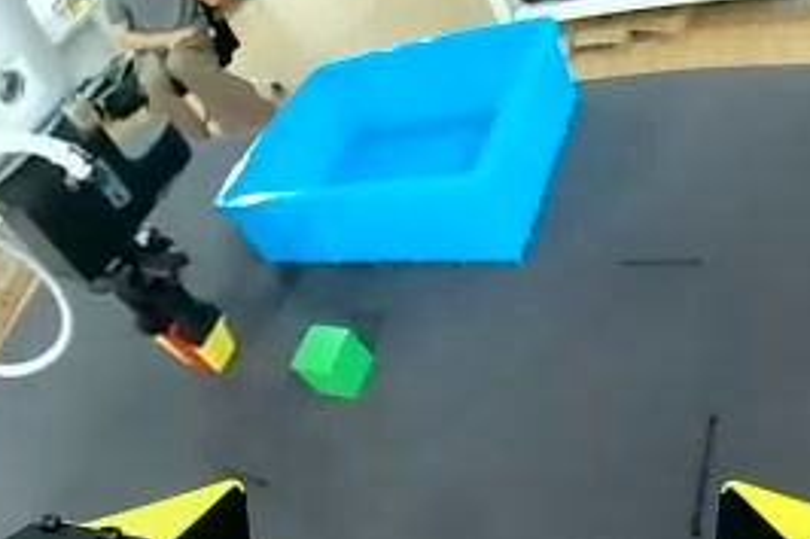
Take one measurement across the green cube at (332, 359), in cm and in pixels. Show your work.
True size ≈ 4.7 cm
Edges: (299, 343), (370, 378)
Size in the image = sqrt((370 - 299)^2 + (378 - 343)^2) = 79 px
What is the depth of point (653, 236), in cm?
35.9
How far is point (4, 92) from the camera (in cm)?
23.6
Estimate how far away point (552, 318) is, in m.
0.349
